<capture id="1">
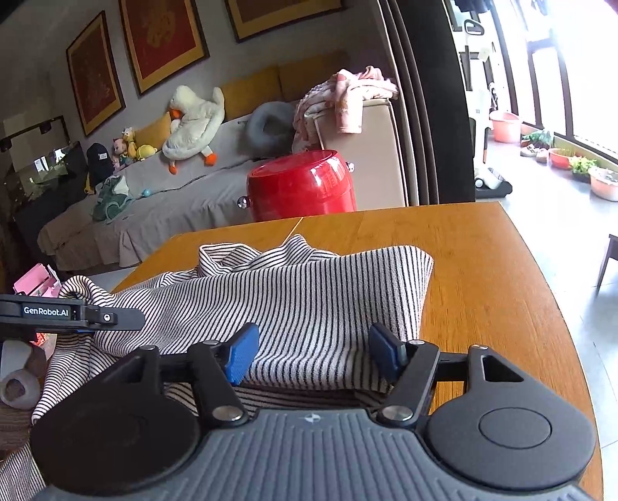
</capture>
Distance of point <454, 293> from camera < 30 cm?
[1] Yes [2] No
1
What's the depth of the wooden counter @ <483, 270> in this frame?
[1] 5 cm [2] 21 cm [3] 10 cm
2
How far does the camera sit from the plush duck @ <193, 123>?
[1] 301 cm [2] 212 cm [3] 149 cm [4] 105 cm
3
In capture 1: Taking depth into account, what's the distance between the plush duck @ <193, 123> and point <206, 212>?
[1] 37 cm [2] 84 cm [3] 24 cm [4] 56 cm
2
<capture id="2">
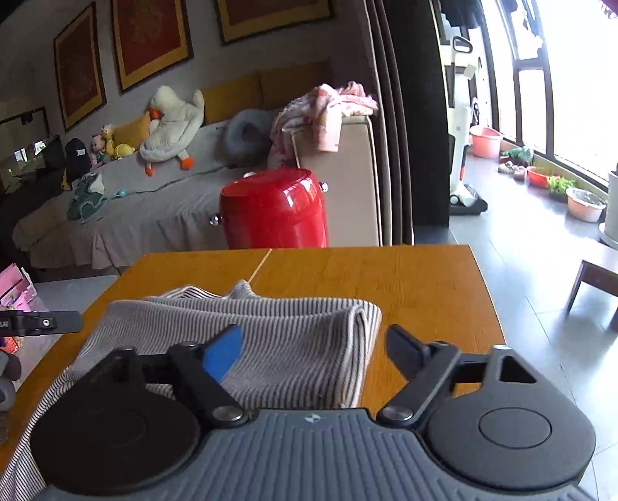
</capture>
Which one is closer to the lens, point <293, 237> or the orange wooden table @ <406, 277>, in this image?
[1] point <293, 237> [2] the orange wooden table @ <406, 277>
2
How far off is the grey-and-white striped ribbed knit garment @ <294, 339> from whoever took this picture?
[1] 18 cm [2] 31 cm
1
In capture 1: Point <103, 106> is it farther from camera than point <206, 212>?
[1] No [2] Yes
2
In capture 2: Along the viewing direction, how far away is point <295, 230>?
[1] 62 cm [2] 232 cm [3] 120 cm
1
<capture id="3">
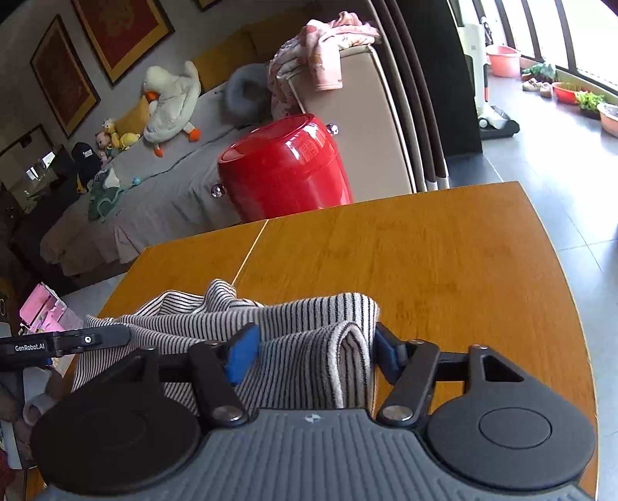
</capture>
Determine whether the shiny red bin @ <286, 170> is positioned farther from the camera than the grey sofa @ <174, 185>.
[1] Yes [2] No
2
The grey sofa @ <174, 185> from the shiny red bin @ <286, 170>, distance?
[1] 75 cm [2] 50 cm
1
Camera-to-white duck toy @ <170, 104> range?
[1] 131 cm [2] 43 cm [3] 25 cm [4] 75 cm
1
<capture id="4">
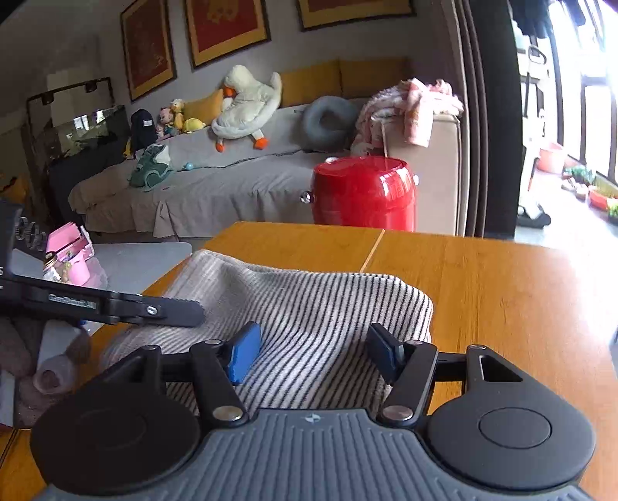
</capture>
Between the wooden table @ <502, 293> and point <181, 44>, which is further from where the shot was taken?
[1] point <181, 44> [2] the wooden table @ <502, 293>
1
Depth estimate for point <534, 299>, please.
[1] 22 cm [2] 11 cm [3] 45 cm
1
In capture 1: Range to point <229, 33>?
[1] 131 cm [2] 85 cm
1
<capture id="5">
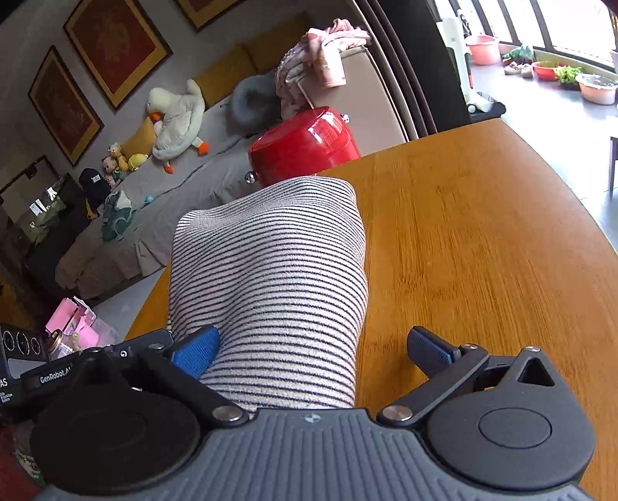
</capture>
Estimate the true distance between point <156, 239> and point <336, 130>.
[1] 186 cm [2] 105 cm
2
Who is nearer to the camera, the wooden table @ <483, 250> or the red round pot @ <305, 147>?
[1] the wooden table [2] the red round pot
1
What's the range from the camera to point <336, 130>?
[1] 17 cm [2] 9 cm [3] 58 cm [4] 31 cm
3
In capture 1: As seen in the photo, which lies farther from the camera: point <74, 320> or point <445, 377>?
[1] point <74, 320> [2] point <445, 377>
1
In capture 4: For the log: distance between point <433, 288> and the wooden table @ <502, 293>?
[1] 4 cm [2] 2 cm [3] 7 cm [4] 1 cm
3
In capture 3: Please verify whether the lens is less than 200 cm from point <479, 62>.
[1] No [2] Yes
2
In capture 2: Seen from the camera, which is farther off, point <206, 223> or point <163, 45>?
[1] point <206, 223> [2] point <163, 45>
2
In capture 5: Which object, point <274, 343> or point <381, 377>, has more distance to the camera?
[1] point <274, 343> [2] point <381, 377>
2
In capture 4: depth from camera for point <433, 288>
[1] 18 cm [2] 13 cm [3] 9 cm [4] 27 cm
4
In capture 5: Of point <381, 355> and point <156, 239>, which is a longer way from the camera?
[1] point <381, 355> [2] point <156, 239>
2
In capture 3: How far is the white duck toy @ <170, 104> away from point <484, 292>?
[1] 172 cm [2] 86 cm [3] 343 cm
1
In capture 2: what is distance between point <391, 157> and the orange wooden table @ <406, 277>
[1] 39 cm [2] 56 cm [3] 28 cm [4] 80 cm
4
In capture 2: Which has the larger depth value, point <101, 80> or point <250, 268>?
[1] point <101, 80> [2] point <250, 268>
1
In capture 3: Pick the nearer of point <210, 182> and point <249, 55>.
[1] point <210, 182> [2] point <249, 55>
1
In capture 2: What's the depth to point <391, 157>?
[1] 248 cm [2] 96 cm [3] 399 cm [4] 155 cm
2
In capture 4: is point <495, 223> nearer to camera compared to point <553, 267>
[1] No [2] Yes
1
